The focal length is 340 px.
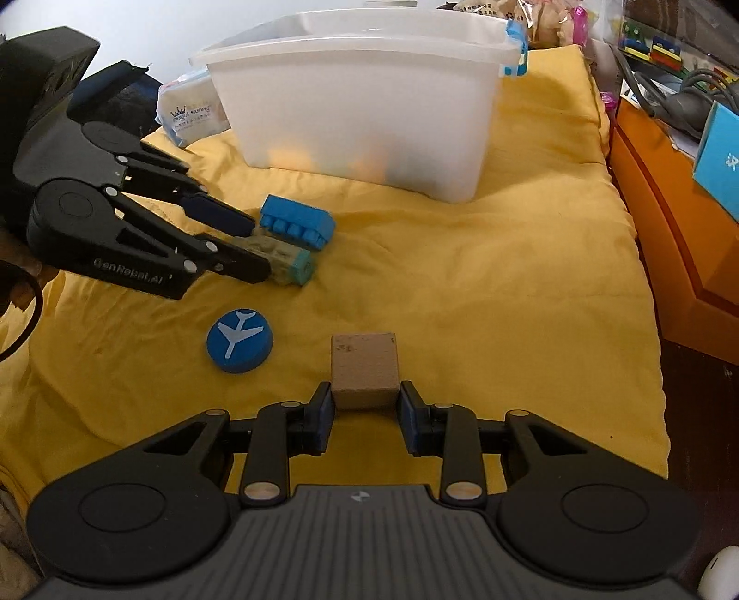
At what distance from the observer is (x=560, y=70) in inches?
11.86

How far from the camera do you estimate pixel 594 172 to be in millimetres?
277

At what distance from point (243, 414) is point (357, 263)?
0.380ft

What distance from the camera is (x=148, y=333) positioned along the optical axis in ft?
0.661

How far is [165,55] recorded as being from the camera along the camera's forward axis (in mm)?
724

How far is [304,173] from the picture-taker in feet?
0.999

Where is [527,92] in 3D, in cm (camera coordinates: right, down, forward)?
(19.5, -26.6, 32.4)

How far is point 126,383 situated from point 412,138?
26.4 cm

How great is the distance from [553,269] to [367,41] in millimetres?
191

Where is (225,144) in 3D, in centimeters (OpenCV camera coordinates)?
(-16.7, -19.4, 34.4)

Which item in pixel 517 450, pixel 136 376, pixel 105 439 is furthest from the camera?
pixel 136 376

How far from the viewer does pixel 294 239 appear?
0.225m

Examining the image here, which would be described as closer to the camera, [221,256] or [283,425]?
[283,425]

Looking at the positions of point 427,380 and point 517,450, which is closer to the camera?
point 517,450

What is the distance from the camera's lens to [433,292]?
203 mm

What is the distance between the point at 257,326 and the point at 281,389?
0.132 feet

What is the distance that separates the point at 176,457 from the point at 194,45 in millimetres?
1131

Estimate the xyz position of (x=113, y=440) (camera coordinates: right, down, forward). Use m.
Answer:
(-0.151, 0.077, 0.152)

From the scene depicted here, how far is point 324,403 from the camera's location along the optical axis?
0.379ft

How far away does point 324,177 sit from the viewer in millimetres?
297

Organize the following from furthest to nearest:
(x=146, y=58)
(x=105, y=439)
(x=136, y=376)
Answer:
(x=146, y=58)
(x=136, y=376)
(x=105, y=439)

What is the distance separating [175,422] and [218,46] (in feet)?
1.057

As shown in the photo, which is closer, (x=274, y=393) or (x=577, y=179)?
(x=274, y=393)
